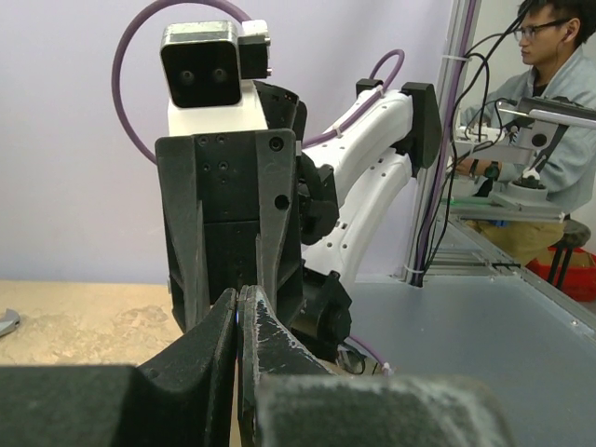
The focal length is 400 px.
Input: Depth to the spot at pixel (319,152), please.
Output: roughly 409 mm
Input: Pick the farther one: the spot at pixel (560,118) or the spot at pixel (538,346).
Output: the spot at pixel (538,346)
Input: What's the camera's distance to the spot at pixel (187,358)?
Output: roughly 83 mm
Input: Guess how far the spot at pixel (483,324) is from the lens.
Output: roughly 700 mm
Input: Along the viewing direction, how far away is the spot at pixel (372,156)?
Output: roughly 465 mm
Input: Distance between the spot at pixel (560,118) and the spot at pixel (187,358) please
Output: roughly 626 mm
